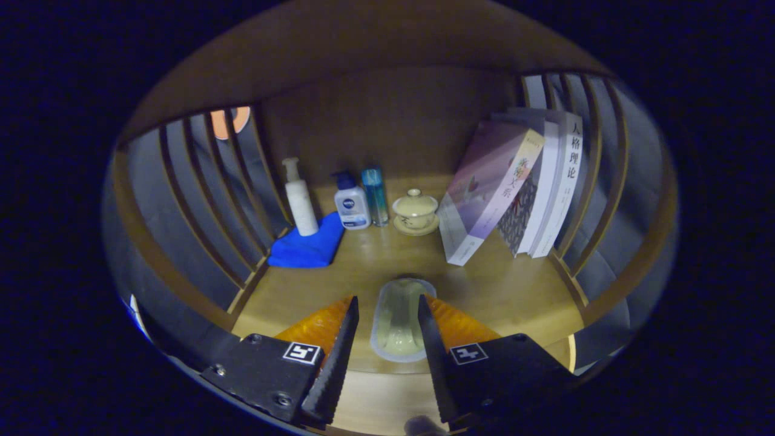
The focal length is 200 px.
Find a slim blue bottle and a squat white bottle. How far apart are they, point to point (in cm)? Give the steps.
Slim blue bottle: pixel (375, 194), depth ≈ 35.8 cm
Squat white bottle: pixel (352, 205), depth ≈ 36.5 cm
Offset across the image ≈ 5.1 cm
Depth offset = 36.5 − 35.8 = 0.7 cm
Straight-line distance = √(offset across the image² + depth offset²) = √(5.1² + 0.7²) = 5.1 cm
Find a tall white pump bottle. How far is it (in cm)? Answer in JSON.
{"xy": [300, 197], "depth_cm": 35.5}
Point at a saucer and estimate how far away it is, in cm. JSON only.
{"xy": [416, 232], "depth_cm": 35.1}
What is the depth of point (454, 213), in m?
0.310
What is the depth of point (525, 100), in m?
0.215
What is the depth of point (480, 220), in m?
0.228
